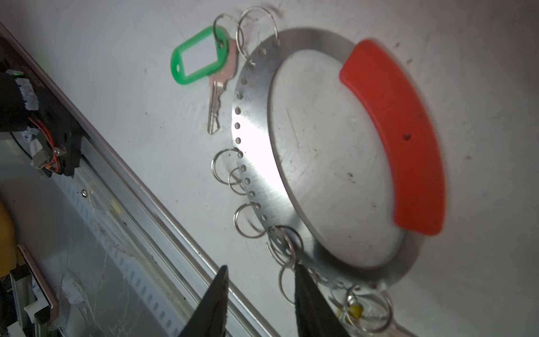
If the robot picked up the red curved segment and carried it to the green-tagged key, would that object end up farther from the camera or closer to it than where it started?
farther
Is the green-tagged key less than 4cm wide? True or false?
True.
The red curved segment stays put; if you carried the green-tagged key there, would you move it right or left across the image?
right
